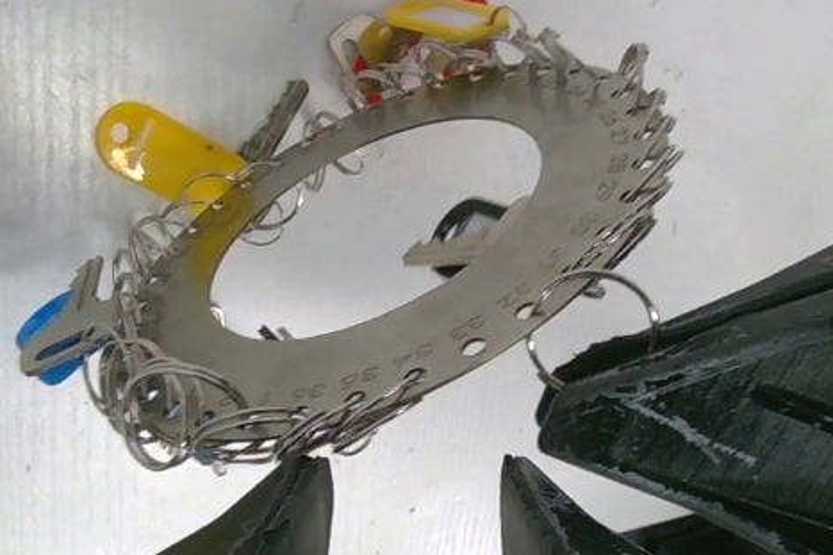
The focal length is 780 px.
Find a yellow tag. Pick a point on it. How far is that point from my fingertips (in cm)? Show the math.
Where the fingertips would meet: at (413, 473), depth ≈ 14.9 cm
Yellow tag: at (156, 152), depth ≈ 23.3 cm
Ahead = object depth - fingertip depth = 23.3 - 14.9 = 8.4 cm
Right of the fingertips ≈ -7.9 cm
Down from the fingertips ≈ -8.6 cm
Distance = √(ahead² + right² + down²) = √(8.4² + (-7.9)² + (-8.6)²) = 14.4 cm
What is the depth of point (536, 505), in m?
0.112
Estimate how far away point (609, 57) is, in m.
0.321
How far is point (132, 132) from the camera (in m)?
0.229
